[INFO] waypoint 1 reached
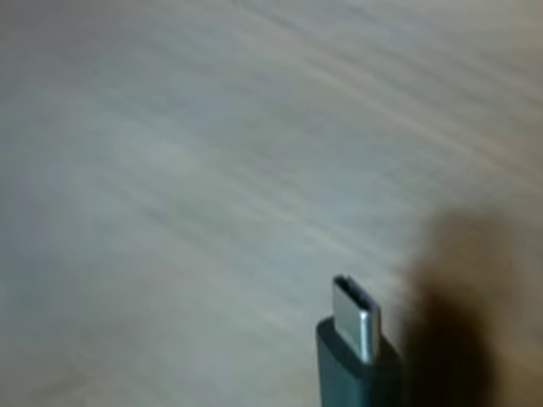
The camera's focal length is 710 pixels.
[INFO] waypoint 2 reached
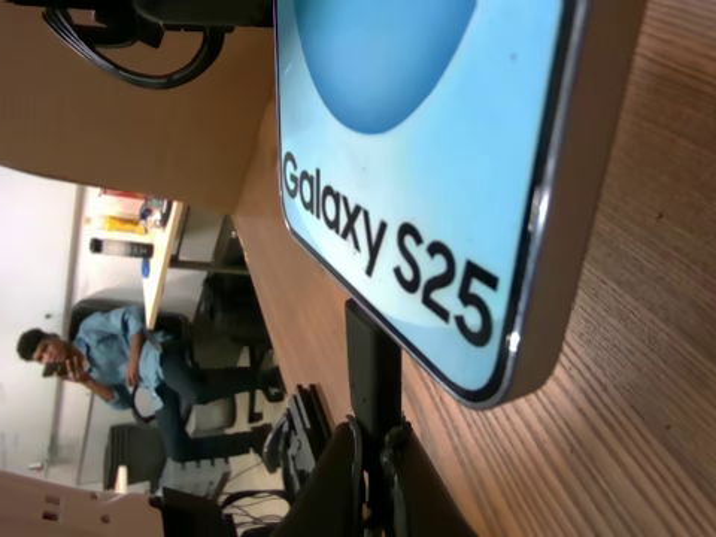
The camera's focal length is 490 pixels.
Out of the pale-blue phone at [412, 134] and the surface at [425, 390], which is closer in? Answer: the pale-blue phone at [412, 134]
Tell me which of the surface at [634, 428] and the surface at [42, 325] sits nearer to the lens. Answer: the surface at [634, 428]
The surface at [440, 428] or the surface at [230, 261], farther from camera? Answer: the surface at [230, 261]
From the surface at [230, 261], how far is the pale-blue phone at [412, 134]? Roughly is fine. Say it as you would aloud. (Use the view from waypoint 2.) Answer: two hundred thirty-nine centimetres
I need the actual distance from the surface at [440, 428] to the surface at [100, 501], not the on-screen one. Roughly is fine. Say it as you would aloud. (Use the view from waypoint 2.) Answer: twenty-one centimetres
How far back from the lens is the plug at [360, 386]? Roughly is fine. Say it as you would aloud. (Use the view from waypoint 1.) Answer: eight centimetres
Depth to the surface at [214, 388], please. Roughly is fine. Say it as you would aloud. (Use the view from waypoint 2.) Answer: two hundred thirty-six centimetres
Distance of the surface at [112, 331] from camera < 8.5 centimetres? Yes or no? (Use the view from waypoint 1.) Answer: no
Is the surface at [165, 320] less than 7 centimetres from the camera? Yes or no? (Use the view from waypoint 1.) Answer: no
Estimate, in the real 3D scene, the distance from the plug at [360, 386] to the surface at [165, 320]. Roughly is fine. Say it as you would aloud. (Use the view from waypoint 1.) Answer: four centimetres
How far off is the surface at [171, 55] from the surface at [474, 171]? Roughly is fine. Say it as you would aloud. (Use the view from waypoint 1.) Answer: four centimetres
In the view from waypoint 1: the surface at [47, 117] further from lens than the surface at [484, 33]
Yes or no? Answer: yes
